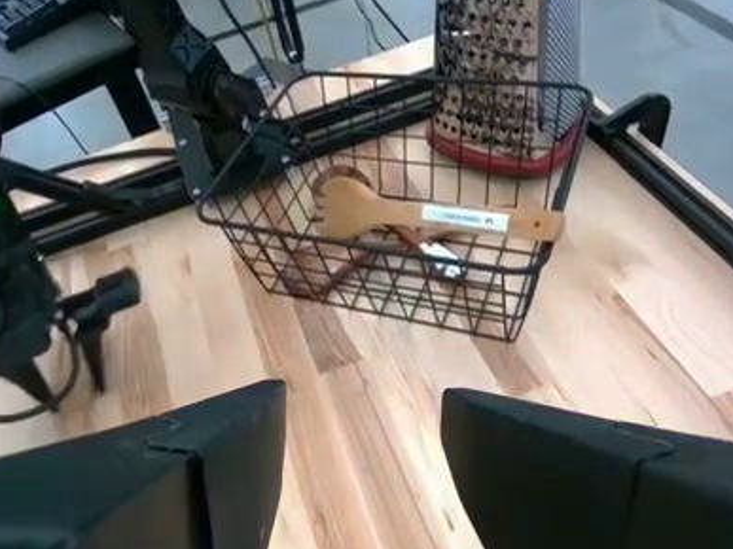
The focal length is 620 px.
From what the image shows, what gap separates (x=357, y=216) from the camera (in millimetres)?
588

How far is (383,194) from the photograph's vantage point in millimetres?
677

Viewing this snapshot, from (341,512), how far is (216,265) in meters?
0.302

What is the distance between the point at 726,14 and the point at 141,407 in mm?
2796

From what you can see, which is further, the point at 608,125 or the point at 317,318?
the point at 608,125

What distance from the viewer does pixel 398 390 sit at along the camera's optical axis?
507mm

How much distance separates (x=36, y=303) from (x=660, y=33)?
2654 millimetres

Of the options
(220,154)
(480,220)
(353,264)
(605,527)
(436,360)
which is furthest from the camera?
(220,154)

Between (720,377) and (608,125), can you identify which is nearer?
(720,377)

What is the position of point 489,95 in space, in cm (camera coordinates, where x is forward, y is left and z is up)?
(60.9, -11.6, 17.1)

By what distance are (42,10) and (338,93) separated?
0.527 m

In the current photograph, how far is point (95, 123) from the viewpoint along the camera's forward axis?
5.369 ft

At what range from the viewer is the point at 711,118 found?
2127 millimetres

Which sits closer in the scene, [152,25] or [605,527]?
[605,527]

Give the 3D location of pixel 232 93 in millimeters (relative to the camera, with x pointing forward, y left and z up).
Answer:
(627, 138, 184)

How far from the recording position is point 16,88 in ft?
2.795

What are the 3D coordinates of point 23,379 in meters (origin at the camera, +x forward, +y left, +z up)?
(0.502, 0.295, -0.090)

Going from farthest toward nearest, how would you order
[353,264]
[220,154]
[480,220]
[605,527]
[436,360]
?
[220,154], [353,264], [436,360], [480,220], [605,527]

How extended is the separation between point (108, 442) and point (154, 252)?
643 millimetres

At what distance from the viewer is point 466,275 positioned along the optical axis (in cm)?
57.1

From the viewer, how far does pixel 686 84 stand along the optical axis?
227.3 cm

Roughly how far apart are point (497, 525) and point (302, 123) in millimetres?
700

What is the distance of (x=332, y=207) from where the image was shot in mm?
608
